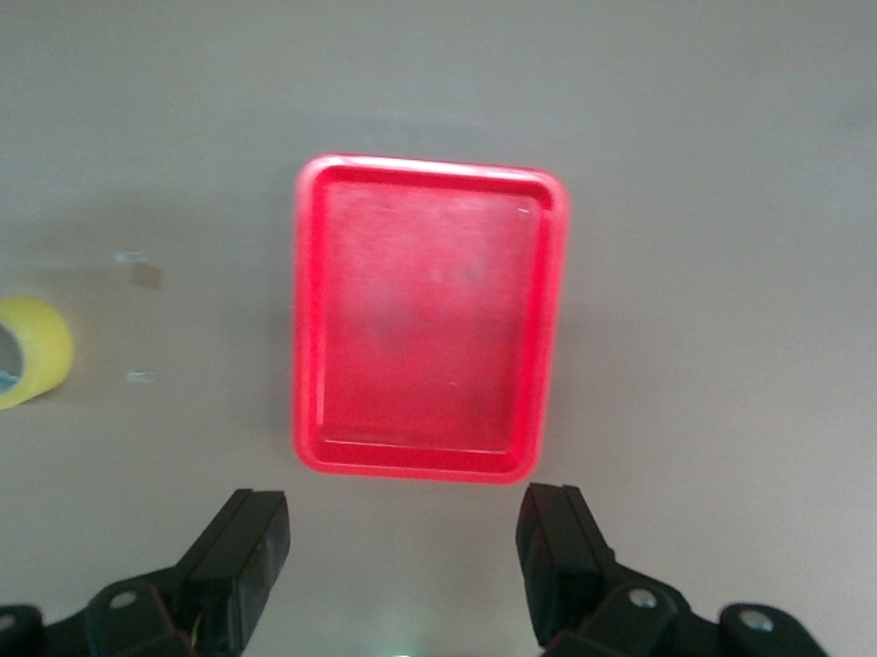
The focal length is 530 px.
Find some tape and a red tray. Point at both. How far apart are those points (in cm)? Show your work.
Tape: pixel (29, 349), depth ≈ 52.4 cm
Red tray: pixel (425, 315), depth ≈ 56.7 cm
Offset in the image plane ≈ 39.6 cm
Depth offset = 56.7 - 52.4 = 4.3 cm
Straight-line distance = sqrt(offset in the image plane^2 + depth offset^2) = sqrt(39.6^2 + 4.3^2) = 39.8 cm
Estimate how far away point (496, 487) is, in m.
0.614
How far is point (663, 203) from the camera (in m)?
0.545
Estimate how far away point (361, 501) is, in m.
0.616
